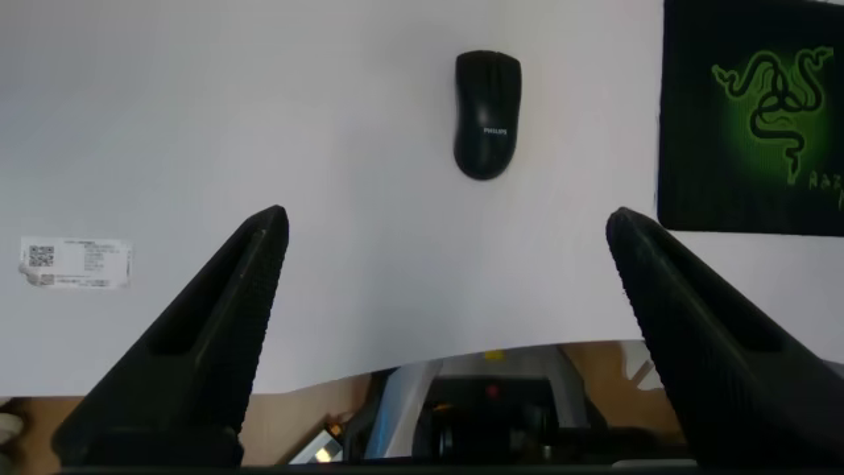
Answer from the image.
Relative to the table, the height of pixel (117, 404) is thirty centimetres.
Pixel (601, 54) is zero centimetres above the table.
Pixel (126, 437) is thirty-one centimetres above the table.
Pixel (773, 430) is thirty-two centimetres above the table.
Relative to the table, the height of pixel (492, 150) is three centimetres.
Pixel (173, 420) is thirty centimetres above the table.
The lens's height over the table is thirty-seven centimetres.
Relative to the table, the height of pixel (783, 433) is thirty-two centimetres.
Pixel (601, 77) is zero centimetres above the table.
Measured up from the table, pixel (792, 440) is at thirty-two centimetres.
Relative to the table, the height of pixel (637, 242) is twenty-eight centimetres.
